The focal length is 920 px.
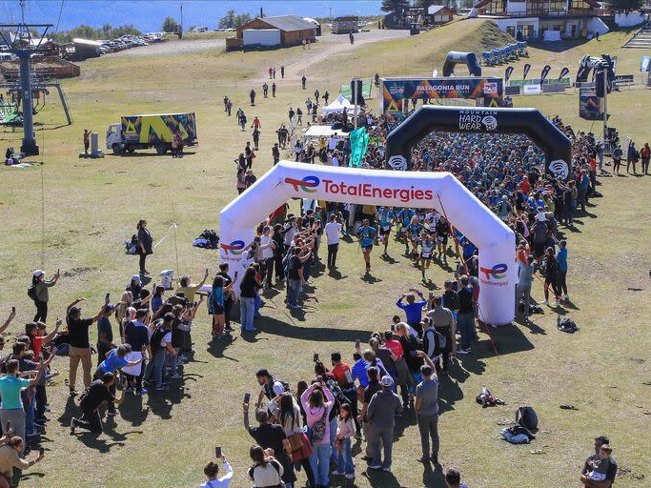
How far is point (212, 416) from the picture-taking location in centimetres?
1317

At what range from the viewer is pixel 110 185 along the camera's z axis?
32.6 metres

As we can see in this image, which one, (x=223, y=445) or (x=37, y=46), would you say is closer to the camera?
(x=223, y=445)

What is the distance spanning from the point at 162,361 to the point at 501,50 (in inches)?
2508

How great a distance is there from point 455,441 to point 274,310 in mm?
6917

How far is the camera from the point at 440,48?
75644 millimetres

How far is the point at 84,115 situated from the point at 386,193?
42.0 metres

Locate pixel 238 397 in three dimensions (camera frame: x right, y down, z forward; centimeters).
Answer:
(-130, 230, 1385)

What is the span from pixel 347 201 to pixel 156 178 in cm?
1756

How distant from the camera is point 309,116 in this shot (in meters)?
53.8

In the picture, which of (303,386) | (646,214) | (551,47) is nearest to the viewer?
(303,386)

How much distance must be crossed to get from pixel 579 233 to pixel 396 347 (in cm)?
1351

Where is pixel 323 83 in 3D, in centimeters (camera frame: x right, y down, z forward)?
(-14, -1199, 6900)

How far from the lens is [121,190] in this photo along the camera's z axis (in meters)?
31.7

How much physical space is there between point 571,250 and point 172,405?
42.8 ft

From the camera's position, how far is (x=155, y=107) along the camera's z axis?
2320 inches

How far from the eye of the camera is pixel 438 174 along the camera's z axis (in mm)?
17131

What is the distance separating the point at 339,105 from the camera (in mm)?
47185

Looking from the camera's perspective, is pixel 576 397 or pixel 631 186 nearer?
pixel 576 397

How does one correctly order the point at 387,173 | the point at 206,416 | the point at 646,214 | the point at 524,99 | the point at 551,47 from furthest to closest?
1. the point at 551,47
2. the point at 524,99
3. the point at 646,214
4. the point at 387,173
5. the point at 206,416

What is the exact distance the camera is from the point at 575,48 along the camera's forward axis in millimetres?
77404

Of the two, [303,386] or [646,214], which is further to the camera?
[646,214]

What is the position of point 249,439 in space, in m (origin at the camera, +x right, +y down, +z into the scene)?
(-1.02, 2.62, 12.37)
